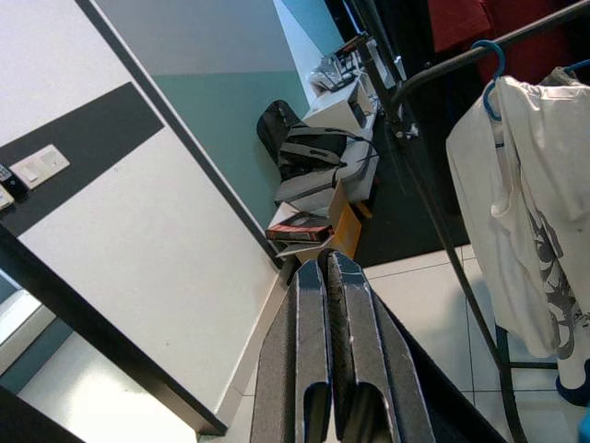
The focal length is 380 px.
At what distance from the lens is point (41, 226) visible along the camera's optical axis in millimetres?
972

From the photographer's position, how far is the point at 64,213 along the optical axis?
1028mm

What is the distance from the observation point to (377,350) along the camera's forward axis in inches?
2.84

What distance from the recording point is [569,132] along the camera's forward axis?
47.6 cm

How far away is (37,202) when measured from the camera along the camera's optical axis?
3.218ft

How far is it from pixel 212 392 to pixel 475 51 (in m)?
1.23

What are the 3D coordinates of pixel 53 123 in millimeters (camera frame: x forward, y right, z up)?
(1069, -705, 279)

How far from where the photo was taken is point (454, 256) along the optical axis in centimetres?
77.7

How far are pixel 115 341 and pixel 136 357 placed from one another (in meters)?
0.08

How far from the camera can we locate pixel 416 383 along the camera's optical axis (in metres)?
0.07

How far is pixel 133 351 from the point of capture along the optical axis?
107.7 centimetres

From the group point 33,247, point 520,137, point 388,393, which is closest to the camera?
point 388,393

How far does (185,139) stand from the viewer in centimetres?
149.8

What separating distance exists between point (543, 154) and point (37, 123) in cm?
119.5

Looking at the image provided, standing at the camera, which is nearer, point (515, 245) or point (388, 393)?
point (388, 393)

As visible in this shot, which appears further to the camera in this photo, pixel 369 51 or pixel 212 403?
pixel 212 403

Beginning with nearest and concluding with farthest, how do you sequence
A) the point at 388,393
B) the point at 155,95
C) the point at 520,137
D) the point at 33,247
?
the point at 388,393, the point at 520,137, the point at 33,247, the point at 155,95

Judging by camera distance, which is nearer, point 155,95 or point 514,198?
point 514,198

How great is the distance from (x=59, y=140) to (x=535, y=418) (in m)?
1.46

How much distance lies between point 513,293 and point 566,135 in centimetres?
28.4

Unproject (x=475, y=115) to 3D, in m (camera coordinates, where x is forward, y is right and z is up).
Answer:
(0.594, 0.284, 0.167)

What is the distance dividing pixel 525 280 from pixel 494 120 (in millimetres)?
271

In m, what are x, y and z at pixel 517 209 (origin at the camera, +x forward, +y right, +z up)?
(0.571, 0.339, 0.015)
